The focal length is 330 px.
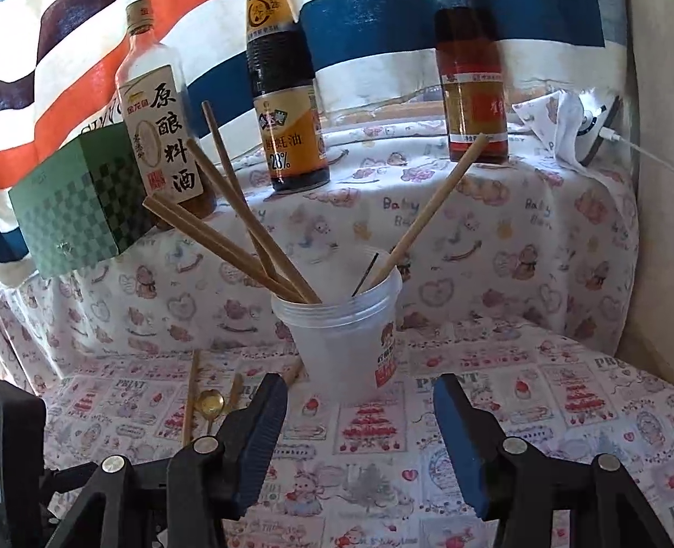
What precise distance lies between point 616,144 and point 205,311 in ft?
1.538

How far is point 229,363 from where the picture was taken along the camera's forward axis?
0.337m

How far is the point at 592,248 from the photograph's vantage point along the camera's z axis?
0.271 meters

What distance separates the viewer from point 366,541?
15.1 centimetres

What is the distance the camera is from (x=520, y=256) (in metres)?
0.289

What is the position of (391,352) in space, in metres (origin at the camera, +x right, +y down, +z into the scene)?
(0.042, 0.061, 0.251)

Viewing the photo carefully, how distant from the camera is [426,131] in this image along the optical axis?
36.2cm

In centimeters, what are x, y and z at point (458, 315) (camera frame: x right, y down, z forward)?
(12.5, 4.2, 32.4)

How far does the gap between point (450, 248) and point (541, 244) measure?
0.314 ft

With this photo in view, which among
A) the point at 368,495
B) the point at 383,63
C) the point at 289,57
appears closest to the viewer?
the point at 368,495

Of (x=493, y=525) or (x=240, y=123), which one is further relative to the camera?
(x=240, y=123)

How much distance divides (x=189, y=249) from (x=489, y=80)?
32.8cm

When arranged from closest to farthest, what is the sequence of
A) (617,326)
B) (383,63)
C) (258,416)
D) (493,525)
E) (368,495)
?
(258,416) → (493,525) → (368,495) → (383,63) → (617,326)

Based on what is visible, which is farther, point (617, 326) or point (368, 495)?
point (617, 326)

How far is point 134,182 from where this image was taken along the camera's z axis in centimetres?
31.3

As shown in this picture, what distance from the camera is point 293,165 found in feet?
0.981

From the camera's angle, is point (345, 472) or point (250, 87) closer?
point (345, 472)

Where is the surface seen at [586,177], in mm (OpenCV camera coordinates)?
(231, -96, 239)

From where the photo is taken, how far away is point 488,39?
23.4 centimetres

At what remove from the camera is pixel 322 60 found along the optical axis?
0.778 ft

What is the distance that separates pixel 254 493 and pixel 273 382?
4.2 cm

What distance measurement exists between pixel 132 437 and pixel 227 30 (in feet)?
1.367

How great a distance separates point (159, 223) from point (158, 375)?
0.567 ft
